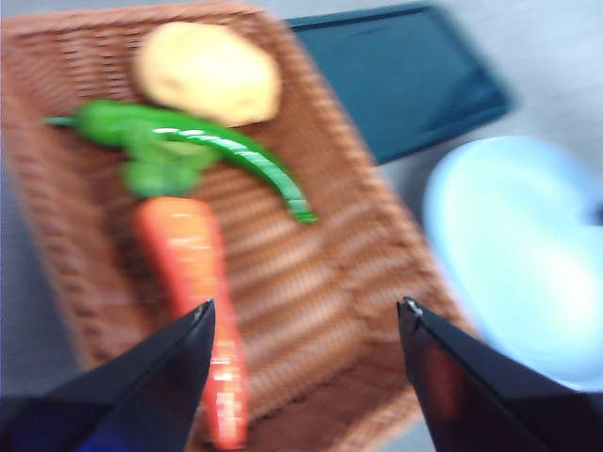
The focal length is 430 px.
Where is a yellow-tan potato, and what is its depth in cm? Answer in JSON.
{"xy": [203, 71], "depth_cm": 26.8}
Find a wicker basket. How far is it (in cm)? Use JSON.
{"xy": [315, 289], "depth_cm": 29.8}
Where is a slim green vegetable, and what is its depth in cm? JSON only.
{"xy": [109, 122], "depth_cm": 26.6}
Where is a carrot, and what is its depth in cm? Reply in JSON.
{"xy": [176, 228], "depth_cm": 24.3}
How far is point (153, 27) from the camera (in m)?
0.29
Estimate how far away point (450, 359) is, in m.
0.08
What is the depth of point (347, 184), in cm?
29.2
